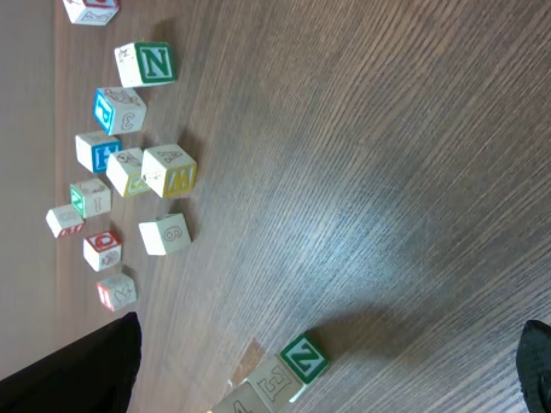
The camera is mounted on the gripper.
A gripper closing on the yellow-faced cube at x=168, y=163 needs an opening of about 4 cm.
In the real scene, the topmost cube at x=90, y=9 and the yellow-faced cube at x=168, y=163 are separated by 15 cm, point to point.
The distance between the camera and the topmost cube at x=90, y=9 comes out to 32 cm.
